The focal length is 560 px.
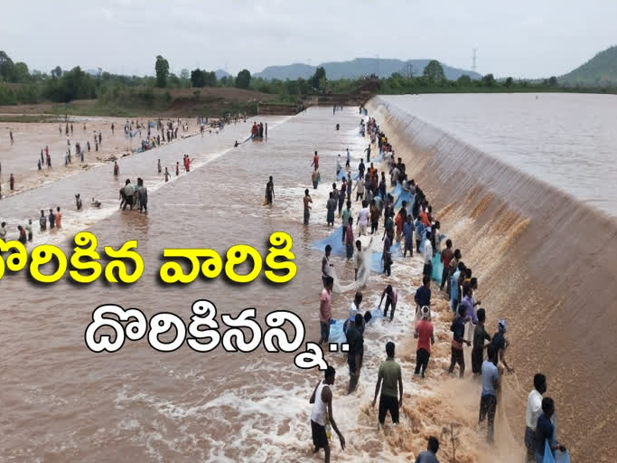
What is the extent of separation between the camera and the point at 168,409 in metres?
8.09

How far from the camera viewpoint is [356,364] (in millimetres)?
8321

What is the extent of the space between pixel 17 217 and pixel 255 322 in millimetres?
12678

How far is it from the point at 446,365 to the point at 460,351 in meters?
0.69

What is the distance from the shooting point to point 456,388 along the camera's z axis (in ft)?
27.7

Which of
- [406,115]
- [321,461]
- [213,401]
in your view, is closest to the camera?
[321,461]

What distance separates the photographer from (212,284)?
1317 cm

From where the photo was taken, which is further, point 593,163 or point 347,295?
point 593,163

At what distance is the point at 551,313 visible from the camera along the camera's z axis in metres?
8.59

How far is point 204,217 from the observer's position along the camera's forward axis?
63.0 feet

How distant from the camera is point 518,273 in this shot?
10.4 m

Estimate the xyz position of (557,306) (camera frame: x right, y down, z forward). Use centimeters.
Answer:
(375, 112, 857)

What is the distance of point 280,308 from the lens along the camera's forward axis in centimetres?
1174

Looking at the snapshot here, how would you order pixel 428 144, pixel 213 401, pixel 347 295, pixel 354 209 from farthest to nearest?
pixel 428 144 > pixel 354 209 > pixel 347 295 > pixel 213 401

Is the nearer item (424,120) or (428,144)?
(428,144)

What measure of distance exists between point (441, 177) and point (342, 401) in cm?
1376

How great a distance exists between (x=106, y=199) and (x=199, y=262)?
31.4 ft

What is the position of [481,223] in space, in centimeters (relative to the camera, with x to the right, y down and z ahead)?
(425, -19, 1392)

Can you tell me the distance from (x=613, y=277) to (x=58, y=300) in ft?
34.1

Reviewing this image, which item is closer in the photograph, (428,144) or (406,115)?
(428,144)

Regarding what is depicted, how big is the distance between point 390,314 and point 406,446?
3.84m

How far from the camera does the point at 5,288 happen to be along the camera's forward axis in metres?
12.7

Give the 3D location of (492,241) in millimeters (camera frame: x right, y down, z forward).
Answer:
(4064, 229, 12537)
